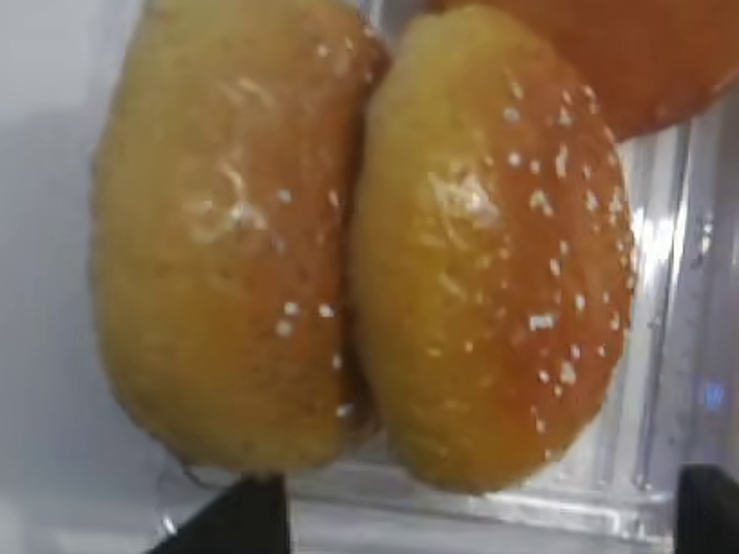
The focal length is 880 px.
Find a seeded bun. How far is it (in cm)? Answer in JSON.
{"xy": [491, 241], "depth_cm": 14.7}
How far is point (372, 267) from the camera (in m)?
0.144
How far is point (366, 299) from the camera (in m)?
0.146
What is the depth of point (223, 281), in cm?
13.4
